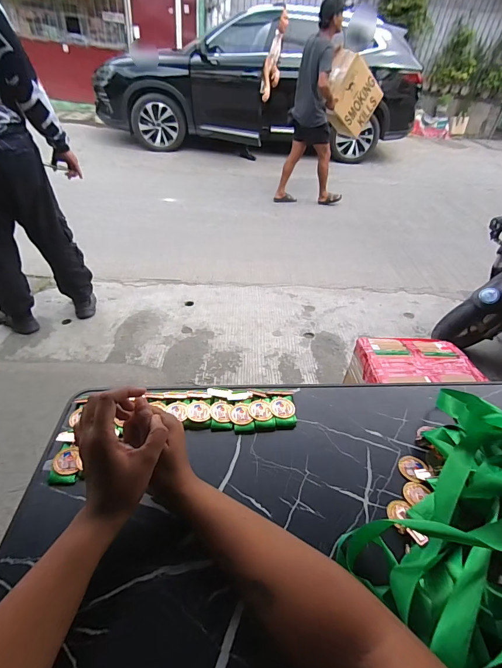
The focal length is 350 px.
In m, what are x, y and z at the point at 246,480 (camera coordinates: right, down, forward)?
(-0.006, 0.187, 0.441)

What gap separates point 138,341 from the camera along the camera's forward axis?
184.3 centimetres

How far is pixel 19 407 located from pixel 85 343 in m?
0.52

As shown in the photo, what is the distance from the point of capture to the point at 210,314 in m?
2.08

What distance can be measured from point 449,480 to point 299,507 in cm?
17.5

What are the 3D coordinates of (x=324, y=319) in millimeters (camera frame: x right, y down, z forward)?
(446, -87, 2111)

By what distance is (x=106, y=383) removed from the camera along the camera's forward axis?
148.0cm

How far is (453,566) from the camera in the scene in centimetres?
34.6

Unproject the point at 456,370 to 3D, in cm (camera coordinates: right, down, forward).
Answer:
(65.7, 11.7, 110.2)

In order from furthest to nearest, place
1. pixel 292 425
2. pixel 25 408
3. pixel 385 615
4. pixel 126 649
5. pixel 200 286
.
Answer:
pixel 200 286
pixel 25 408
pixel 292 425
pixel 126 649
pixel 385 615

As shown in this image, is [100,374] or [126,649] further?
[100,374]

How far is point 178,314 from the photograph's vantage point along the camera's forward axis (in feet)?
6.77

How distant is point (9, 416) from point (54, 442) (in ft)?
3.55

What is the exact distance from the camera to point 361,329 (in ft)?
6.81

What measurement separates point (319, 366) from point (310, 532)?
136.7 cm

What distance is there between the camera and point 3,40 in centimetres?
116.1

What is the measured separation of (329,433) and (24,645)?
38.3 cm

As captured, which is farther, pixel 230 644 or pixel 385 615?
pixel 230 644

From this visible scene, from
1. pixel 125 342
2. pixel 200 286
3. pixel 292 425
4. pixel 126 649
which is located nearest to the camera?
pixel 126 649

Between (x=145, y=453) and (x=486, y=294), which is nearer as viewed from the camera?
(x=145, y=453)

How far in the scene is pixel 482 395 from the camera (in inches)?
23.06

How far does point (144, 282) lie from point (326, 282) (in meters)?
1.27

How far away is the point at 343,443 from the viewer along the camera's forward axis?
0.49m
